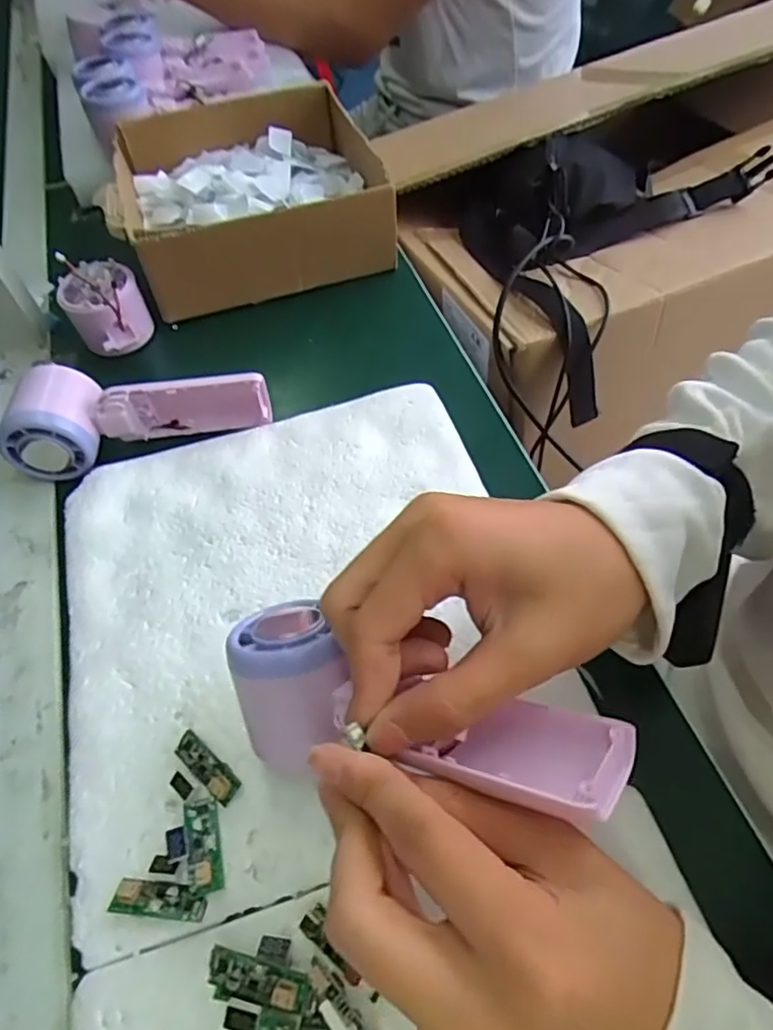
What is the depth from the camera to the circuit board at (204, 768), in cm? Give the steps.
Edge pixels: (180, 738), (234, 796)
True span across the view: about 3.7 cm
Apparent span = sqrt((234 - 180)^2 + (796 - 738)^2) = 79 px
Focal length: about 620 px
Depth = focal length * true span / apparent span = 620 * 3.7 / 79 = 29.0 cm
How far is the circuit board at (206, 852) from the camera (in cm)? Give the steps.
Edge pixels: (198, 800), (207, 894)
True span across the view: about 4.1 cm
Apparent span = sqrt((207 - 198)^2 + (894 - 800)^2) = 94 px
Depth = focal length * true span / apparent span = 620 * 4.1 / 94 = 27.0 cm
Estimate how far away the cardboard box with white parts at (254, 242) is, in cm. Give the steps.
Edge pixels: (126, 234), (385, 169)
True span across the view: about 23.1 cm
Apparent span = sqrt((385 - 126)^2 + (234 - 169)^2) = 267 px
Depth = focal length * true span / apparent span = 620 * 23.1 / 267 = 53.6 cm
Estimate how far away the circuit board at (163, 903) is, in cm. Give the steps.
Edge pixels: (113, 895), (206, 907)
True span across the view: about 4.0 cm
Apparent span = sqrt((206 - 113)^2 + (907 - 895)^2) = 94 px
Depth = focal length * true span / apparent span = 620 * 4.0 / 94 = 26.4 cm
